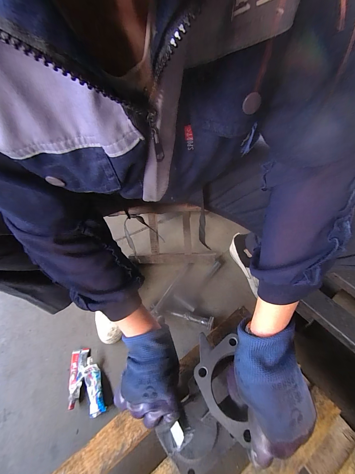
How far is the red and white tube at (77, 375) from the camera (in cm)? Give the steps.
Opposite edges: (84, 348), (68, 410)
True span: about 15.5 cm
Span in pixels = sqrt((84 - 68)^2 + (410 - 348)^2) = 64 px
Focal length: about 210 px
Distance = focal length * true span / span in pixels = 210 * 15.5 / 64 = 50.9 cm
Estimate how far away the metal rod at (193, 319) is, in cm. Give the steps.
Opposite edges: (167, 312), (214, 320)
True span: about 12.4 cm
Span in pixels = sqrt((214 - 167)^2 + (320 - 312)^2) = 48 px
Distance = focal length * true span / span in pixels = 210 * 12.4 / 48 = 54.2 cm
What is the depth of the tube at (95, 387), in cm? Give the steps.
Opposite edges: (89, 356), (99, 415)
True span: about 13.8 cm
Span in pixels = sqrt((99 - 89)^2 + (415 - 356)^2) = 60 px
Distance = focal length * true span / span in pixels = 210 * 13.8 / 60 = 48.3 cm
